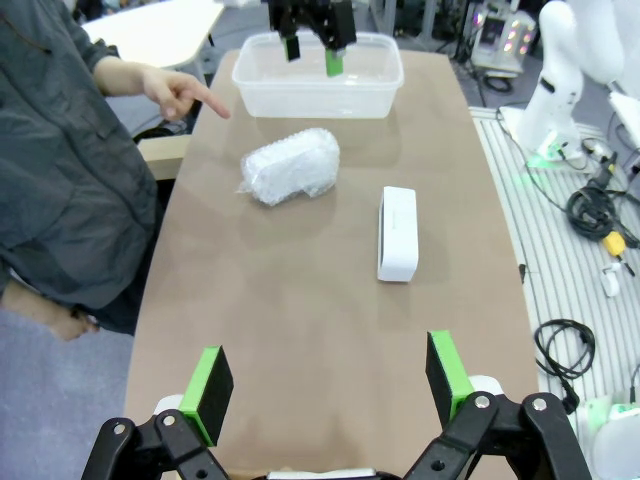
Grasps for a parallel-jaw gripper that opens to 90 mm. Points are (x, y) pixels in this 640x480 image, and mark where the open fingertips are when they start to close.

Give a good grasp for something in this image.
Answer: [[372, 247], [419, 220]]

